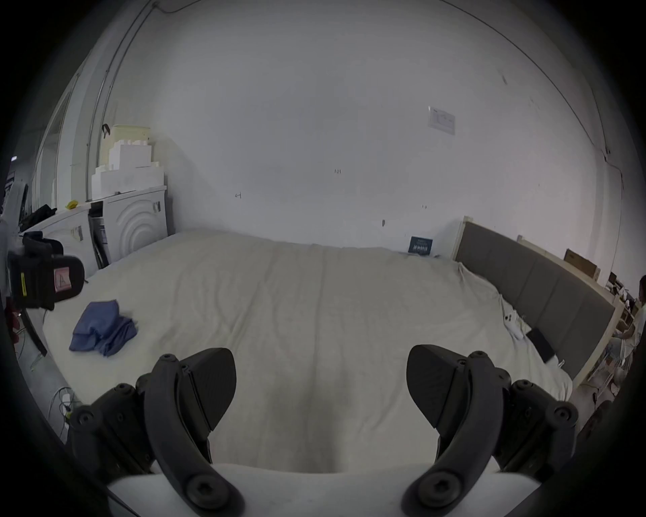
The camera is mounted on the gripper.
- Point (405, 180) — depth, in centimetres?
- 110.5 centimetres.
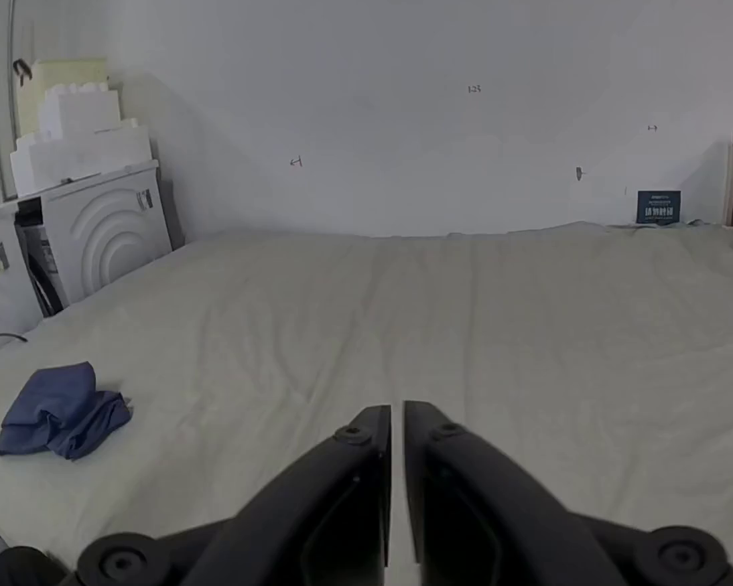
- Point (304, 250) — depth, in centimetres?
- 116.2 centimetres.
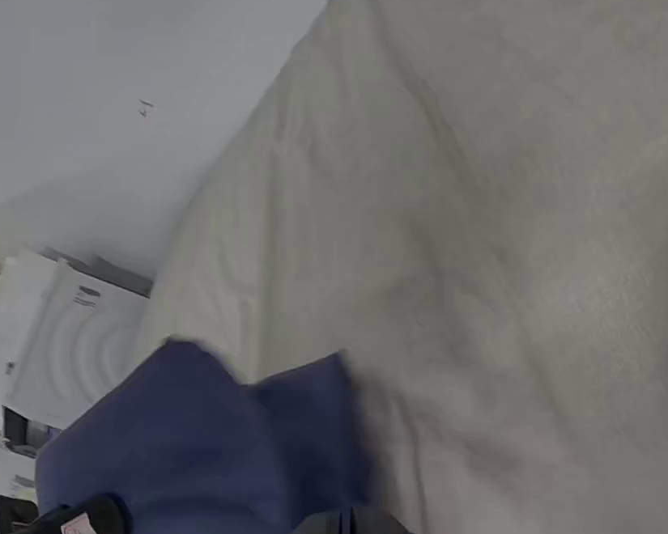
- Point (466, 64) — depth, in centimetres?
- 27.3 centimetres.
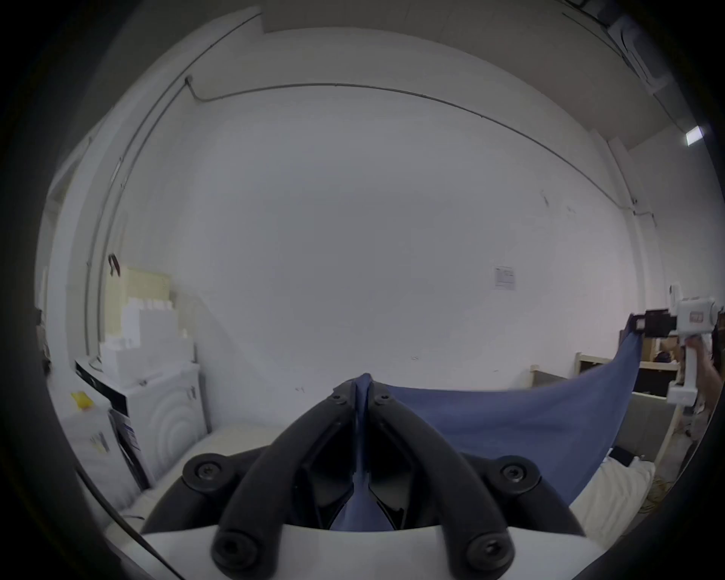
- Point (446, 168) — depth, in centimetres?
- 133.5 centimetres.
